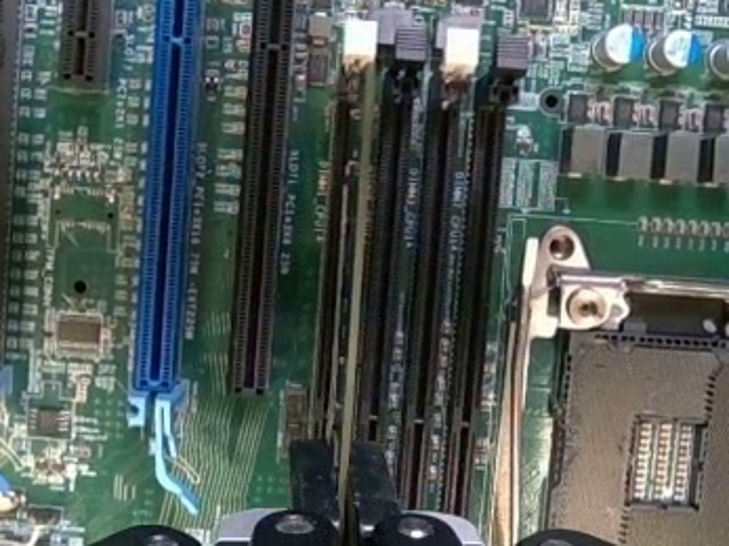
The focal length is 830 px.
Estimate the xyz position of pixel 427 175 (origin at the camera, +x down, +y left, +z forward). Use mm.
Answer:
(-21, -13, 182)

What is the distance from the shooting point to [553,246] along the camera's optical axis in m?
0.19

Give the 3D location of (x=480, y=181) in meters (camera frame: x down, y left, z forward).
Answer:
(-0.020, -0.025, 0.183)

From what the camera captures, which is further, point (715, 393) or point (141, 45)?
point (715, 393)

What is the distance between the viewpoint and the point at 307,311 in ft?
0.61

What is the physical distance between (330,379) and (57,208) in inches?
2.83

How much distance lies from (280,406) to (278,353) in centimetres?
1.2

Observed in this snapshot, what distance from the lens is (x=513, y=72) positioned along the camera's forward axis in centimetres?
16.9

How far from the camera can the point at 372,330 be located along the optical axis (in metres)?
0.18

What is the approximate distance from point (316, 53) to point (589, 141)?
62 millimetres

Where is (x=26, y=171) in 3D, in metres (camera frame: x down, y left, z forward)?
(-0.023, 0.075, 0.176)

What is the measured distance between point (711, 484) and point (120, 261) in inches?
5.62

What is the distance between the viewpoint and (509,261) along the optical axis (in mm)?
190

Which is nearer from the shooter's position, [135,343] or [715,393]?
[135,343]

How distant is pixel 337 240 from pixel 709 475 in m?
0.10

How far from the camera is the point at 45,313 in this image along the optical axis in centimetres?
18.0

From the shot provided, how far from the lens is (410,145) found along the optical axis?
0.18 meters

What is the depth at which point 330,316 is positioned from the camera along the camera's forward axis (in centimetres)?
18.5

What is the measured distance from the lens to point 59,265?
17.9cm

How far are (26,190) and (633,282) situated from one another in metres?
0.14
